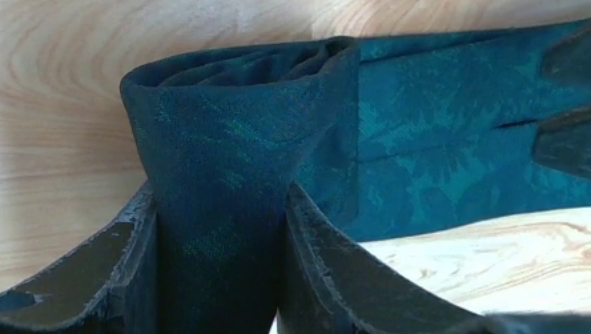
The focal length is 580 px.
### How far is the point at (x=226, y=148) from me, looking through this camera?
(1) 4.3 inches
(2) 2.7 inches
(1) 4.3 inches

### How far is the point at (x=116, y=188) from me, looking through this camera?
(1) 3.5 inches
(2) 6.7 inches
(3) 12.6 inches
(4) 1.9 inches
(2) 6.7 inches

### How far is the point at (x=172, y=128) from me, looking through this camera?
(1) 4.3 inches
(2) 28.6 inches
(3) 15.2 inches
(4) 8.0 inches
(1) 4.3 inches

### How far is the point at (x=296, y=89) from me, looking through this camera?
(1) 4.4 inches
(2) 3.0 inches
(1) 4.4 inches

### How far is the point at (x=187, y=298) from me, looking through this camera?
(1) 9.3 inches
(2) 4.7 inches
(2) 4.7 inches

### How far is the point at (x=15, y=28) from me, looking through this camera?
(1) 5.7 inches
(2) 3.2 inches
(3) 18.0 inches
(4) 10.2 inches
(1) 5.7 inches

